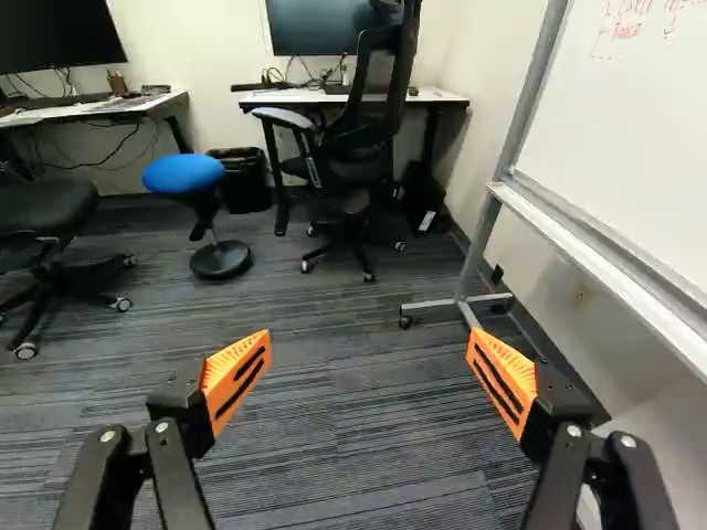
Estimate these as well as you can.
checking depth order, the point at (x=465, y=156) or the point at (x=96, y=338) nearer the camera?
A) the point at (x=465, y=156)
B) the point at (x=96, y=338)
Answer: B)
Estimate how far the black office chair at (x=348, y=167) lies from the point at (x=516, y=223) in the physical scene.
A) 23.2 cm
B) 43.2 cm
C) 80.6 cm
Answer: C)
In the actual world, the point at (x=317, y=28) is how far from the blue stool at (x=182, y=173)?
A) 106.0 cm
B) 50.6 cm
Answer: A)
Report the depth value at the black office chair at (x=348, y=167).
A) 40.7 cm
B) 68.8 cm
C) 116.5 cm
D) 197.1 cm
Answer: C)
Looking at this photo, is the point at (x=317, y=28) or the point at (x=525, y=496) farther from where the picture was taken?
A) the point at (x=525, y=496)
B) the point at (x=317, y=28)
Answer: B)
